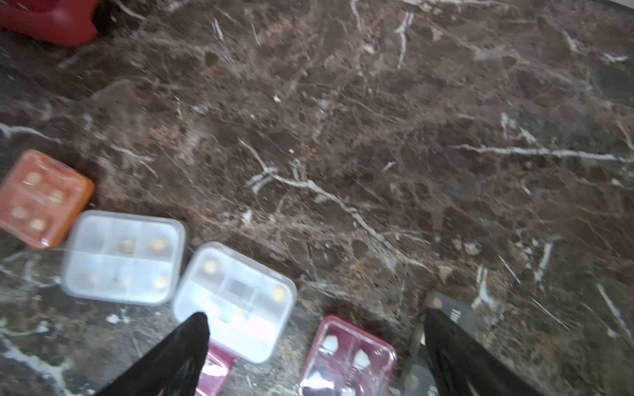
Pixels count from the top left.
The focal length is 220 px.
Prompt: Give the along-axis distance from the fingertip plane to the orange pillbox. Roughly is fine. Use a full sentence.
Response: The gripper's remaining advance to be level with the orange pillbox is 12 cm.

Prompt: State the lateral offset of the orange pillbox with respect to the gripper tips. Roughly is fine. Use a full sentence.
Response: Compared with the fingertips, the orange pillbox sits off to the side by 25 cm to the left.

